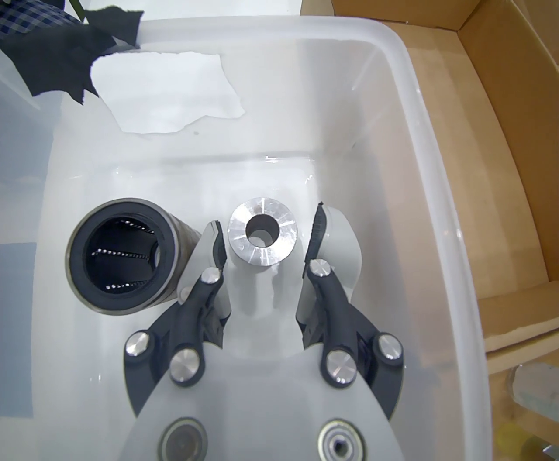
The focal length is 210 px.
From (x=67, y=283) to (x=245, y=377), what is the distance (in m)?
0.167

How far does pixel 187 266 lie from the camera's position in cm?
9.5

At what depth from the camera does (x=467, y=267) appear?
66mm

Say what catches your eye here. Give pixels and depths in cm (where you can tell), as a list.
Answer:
- larger linear bearing (123, 262): 11.3 cm
- small metal bushing (263, 254): 11.2 cm
- clear bin (419, 144)

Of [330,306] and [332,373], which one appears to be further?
[330,306]

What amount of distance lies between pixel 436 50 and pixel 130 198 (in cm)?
34.0

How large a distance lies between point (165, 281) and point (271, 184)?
113 mm

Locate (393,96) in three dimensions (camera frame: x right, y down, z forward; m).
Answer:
(0.054, -0.055, 0.087)

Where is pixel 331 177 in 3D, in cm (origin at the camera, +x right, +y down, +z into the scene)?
(4.7, -3.6, 16.2)

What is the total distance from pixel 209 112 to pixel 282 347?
0.167 metres

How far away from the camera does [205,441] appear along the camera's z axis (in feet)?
0.143

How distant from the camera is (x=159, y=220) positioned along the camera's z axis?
9.4 centimetres

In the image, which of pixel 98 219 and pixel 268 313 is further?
pixel 268 313

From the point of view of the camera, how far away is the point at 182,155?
167mm

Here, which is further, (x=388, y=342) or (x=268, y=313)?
(x=268, y=313)

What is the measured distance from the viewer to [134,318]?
0.148 meters

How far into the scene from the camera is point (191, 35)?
85mm

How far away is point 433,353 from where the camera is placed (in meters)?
0.071
